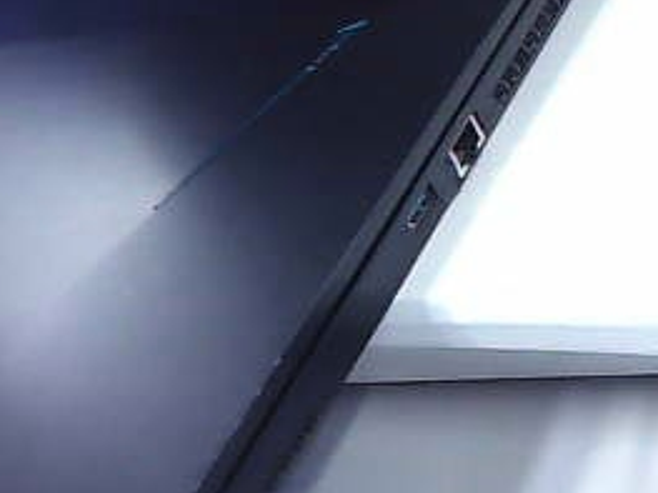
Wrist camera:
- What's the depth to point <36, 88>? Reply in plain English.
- By my estimate, point <36, 88> is 16.3 in from the camera.
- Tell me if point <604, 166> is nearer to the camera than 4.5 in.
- No
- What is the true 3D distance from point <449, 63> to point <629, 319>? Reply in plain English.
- The real-world distance between point <449, 63> and point <629, 319> is approximately 3.7 in.
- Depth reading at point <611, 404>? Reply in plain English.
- By my estimate, point <611, 404> is 11.8 in from the camera.
